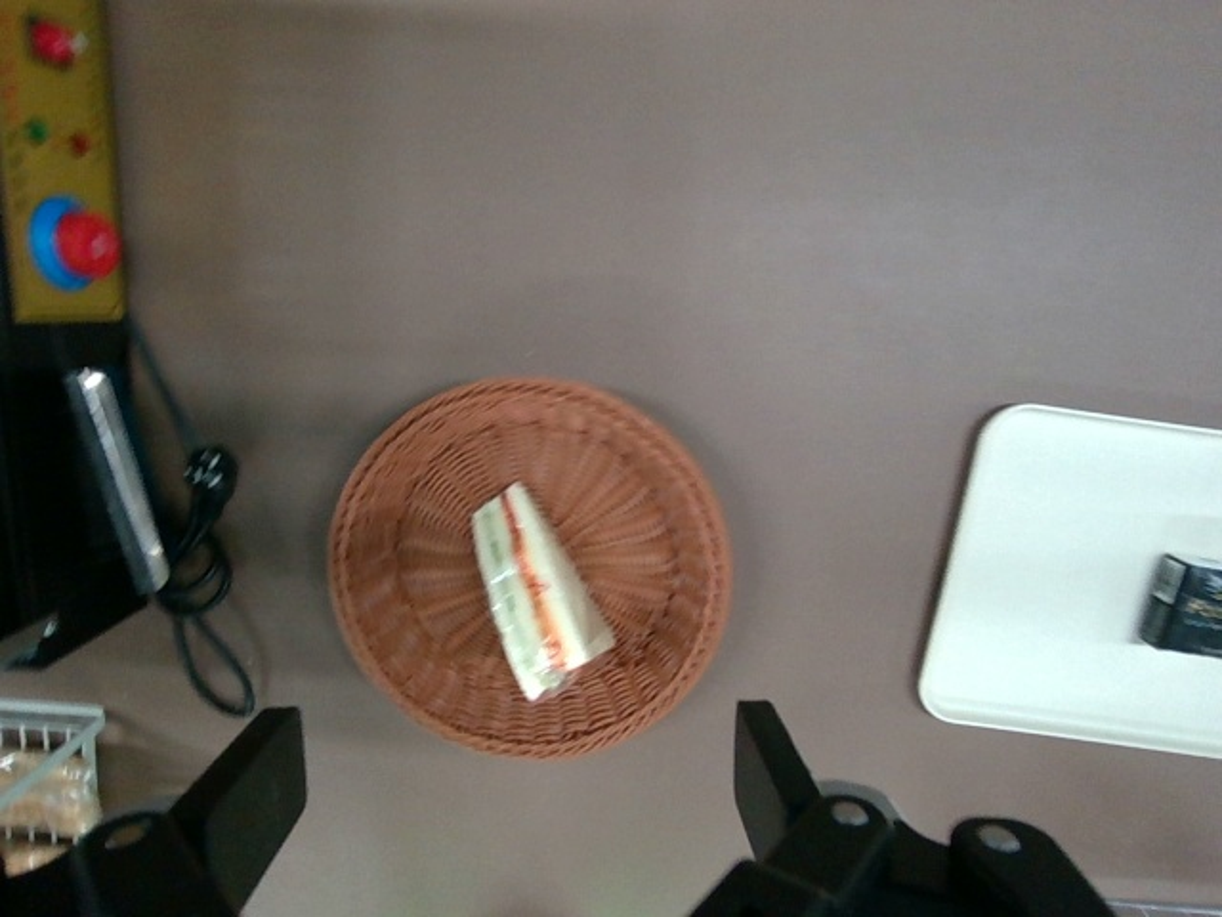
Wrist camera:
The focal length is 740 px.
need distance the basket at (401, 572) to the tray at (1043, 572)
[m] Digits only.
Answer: 0.505
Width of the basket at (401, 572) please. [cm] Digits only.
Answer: 29.0
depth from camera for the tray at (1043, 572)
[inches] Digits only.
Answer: 22.8
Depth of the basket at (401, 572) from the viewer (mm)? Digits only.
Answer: 580
